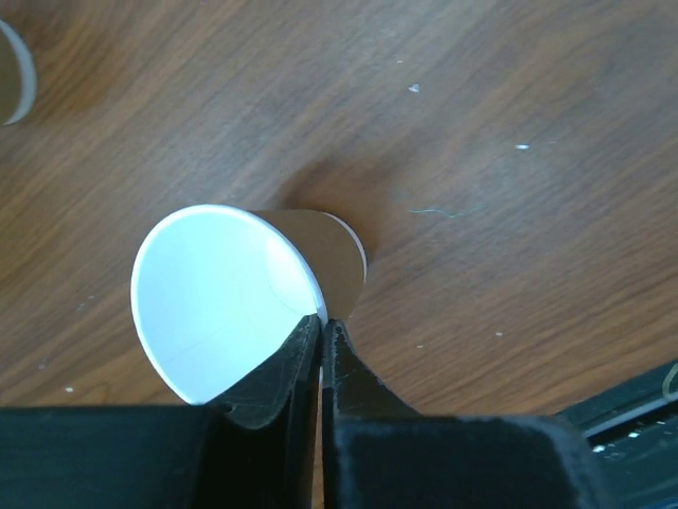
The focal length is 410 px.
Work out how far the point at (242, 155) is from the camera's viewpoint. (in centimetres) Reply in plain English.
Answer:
The depth of the point at (242, 155) is 24 cm.
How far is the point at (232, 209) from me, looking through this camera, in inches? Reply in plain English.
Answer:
Looking through the camera, the point at (232, 209) is about 6 in away.
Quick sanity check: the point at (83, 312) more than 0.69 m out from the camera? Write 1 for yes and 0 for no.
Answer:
0
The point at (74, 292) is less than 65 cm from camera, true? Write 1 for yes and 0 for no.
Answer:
1
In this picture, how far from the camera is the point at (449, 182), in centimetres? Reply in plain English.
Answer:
The camera is separated from the point at (449, 182) by 23 cm.
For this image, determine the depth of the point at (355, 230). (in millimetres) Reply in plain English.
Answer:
Measured from the camera, the point at (355, 230) is 242 mm away.
